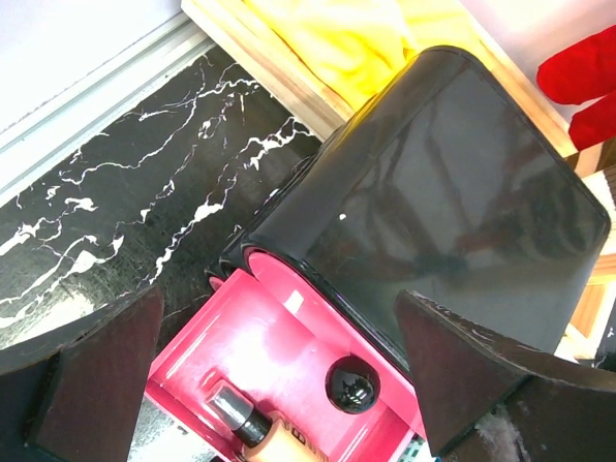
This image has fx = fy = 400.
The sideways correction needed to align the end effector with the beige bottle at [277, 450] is 4 mm left.
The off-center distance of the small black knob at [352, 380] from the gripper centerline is 37 mm right.
